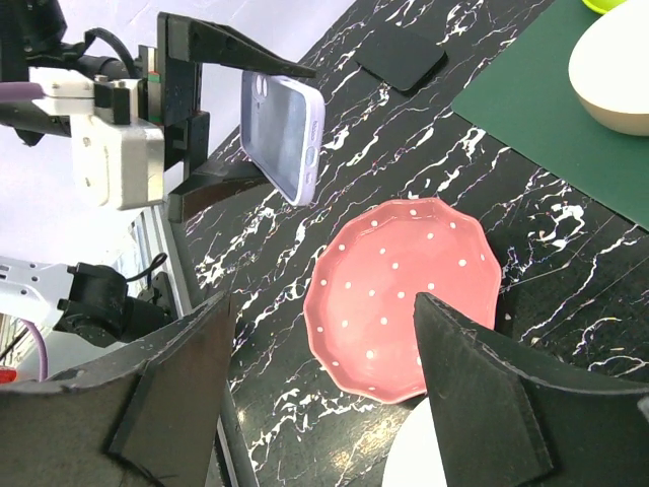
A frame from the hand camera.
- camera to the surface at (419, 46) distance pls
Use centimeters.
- I'd say 51.2 centimeters.
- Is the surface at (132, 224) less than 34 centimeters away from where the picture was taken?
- no
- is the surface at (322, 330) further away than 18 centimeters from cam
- yes
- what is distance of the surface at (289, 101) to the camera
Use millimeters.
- The depth is 266 millimeters.
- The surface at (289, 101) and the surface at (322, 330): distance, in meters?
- Around 0.229 meters.
